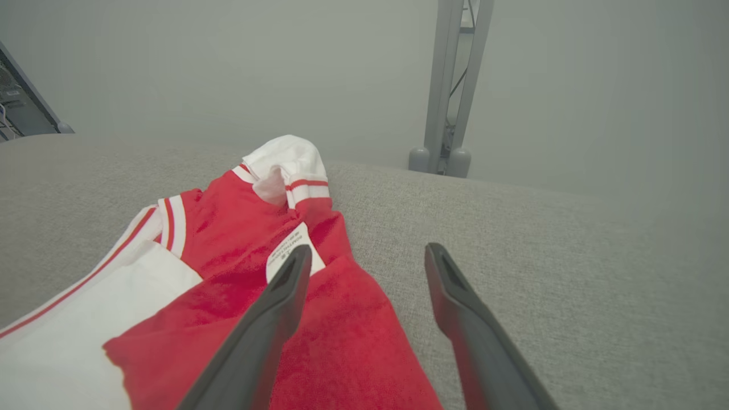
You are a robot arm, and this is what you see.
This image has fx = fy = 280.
So how much further back is the grey post seen at (450,86) than the point at (283,315), then? Give it in millimetres. Tell me briefly. Answer: Just about 373 millimeters.
Find the distance between the point at (536,147) and the camera. Give it in millimetres. Tell me briefly. Answer: The camera is 470 millimeters from the point at (536,147).
Depth estimate for the point at (206,101), please. Give it in millimetres. Tell me briefly. Answer: I'd estimate 566 millimeters.
Can you tell how far the point at (156,179) is from the camera? Give it in millimetres. Tell me briefly. Answer: Estimated at 259 millimeters.
If I'm looking through this camera, how far away is the point at (408,206)? Give it in millimetres. Tell me briefly. Answer: Around 220 millimeters.
How far from the camera would you say the point at (472,329) is? Give it in millimetres. Tell me briefly. Answer: Roughly 70 millimeters.
is the camera less than 1000 millimeters away from the point at (422,126)
(yes/no) Answer: Yes.
